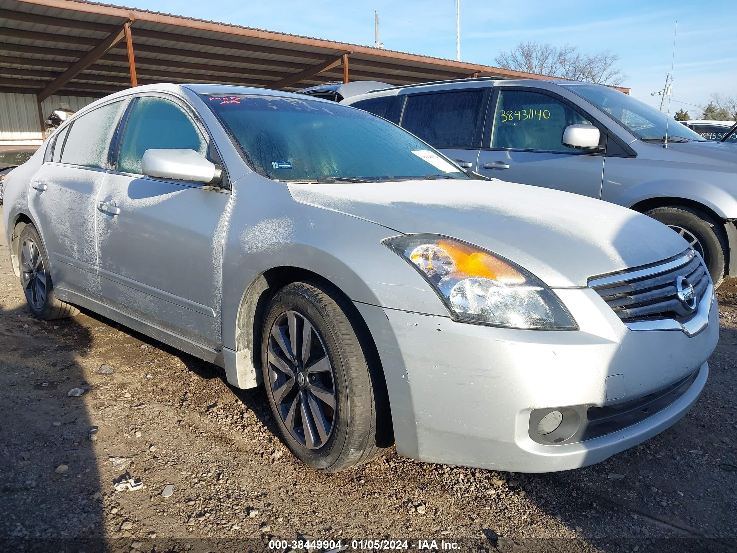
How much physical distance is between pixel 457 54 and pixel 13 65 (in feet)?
77.5

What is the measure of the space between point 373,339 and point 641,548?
111 cm

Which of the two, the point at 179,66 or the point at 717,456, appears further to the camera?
the point at 179,66

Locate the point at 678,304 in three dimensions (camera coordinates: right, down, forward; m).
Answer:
(1.17, 0.11, 2.15)

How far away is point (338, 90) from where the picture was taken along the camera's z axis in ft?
24.2

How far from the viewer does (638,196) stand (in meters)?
4.39

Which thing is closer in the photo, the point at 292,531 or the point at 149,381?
the point at 292,531

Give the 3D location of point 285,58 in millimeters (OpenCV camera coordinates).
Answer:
(-2354, -6159, 16078)

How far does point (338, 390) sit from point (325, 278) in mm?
422

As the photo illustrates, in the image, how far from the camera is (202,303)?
8.56ft

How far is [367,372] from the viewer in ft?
6.70

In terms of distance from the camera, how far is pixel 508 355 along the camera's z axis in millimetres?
1793

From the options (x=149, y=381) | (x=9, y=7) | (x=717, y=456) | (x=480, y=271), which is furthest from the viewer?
(x=9, y=7)

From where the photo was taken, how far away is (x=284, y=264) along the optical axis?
7.32 feet

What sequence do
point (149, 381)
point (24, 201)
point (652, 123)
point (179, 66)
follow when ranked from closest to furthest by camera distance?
point (149, 381) < point (24, 201) < point (652, 123) < point (179, 66)

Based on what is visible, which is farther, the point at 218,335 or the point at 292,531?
the point at 218,335

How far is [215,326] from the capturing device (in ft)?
8.47

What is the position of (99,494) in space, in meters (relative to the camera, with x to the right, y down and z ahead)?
(-1.01, 0.82, 2.14)

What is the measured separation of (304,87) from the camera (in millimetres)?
20516

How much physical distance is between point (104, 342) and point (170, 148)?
1633 mm

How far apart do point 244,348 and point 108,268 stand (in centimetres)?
118

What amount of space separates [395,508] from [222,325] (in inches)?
42.6

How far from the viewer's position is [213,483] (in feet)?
7.34
